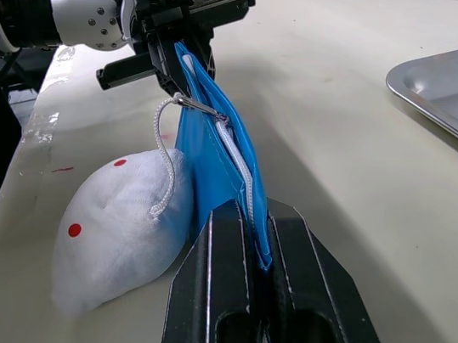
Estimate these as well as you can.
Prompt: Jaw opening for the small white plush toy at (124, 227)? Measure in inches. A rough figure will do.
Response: Approximately 3 inches.

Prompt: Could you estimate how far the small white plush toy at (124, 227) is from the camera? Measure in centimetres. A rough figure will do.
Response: Approximately 15 centimetres.

